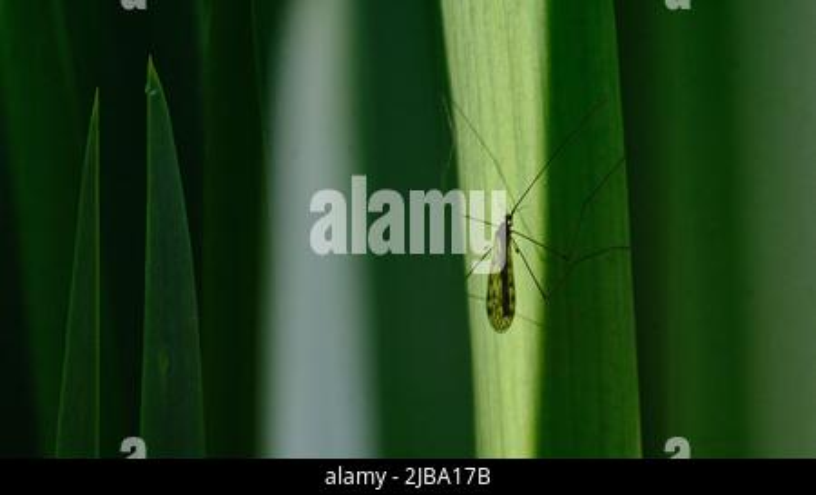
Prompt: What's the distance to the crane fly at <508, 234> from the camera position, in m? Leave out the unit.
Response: 0.152

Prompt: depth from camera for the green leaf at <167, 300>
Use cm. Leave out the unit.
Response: 15.1

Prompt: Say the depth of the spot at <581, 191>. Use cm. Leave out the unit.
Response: 15.1

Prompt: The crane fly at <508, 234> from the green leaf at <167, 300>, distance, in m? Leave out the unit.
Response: 0.037

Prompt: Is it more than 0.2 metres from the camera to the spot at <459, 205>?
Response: no

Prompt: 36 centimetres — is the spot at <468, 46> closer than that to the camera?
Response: yes

